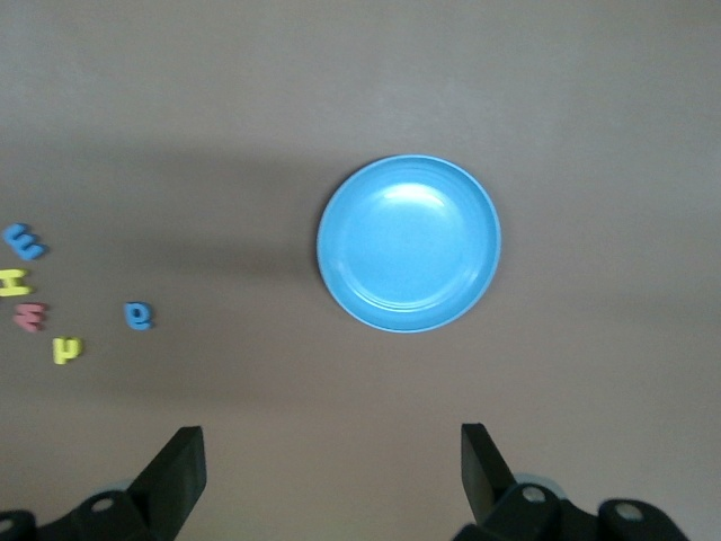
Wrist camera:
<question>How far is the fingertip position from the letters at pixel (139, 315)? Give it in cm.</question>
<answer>42.1</answer>
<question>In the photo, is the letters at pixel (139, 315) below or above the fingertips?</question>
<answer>above</answer>
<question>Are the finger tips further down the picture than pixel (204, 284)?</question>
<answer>yes</answer>
